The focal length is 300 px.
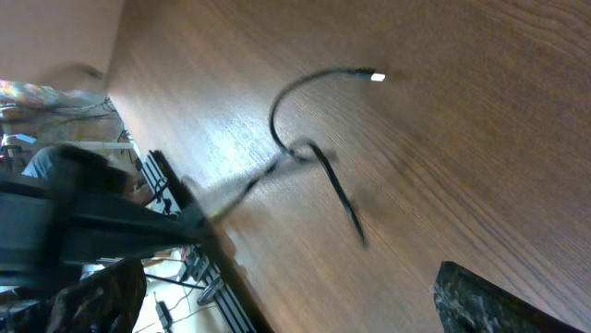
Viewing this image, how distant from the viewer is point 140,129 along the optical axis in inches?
28.19

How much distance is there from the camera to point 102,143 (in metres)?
2.272

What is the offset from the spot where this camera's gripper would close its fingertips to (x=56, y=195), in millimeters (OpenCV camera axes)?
(-137, -18, 78)

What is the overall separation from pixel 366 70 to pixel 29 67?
0.806 meters

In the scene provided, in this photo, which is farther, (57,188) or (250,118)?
(250,118)

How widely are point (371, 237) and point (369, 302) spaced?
80mm

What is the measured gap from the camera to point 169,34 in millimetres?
617

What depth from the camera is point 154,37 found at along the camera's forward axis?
656 millimetres

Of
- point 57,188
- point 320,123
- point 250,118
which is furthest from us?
point 250,118

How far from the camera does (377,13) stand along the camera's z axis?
0.338 m

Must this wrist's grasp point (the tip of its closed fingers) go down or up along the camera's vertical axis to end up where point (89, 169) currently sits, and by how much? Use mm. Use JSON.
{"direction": "up", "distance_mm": 32}

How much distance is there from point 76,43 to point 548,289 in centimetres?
97.5

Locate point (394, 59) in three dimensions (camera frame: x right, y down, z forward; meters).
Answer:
(0.112, -0.116, 0.328)

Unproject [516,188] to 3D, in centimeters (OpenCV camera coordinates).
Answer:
(19.9, 2.0, 26.4)

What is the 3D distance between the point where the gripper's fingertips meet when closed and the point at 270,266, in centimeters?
38.6

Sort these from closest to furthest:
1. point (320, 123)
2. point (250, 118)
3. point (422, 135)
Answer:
1. point (422, 135)
2. point (320, 123)
3. point (250, 118)

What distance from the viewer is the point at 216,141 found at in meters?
0.532

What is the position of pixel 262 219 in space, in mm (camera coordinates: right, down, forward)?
(-47, 83, 466)

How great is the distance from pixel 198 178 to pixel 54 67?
519 mm

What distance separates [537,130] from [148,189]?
0.652 metres

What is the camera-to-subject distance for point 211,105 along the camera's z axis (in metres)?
0.536

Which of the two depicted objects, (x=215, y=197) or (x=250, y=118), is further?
(x=215, y=197)

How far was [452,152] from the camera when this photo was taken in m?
0.294

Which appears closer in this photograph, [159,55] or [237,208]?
[237,208]

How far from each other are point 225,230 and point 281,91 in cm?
26.0

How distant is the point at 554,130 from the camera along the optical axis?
0.808 feet

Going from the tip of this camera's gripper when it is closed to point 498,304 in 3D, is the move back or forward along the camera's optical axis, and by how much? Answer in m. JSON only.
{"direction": "back", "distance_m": 0.027}
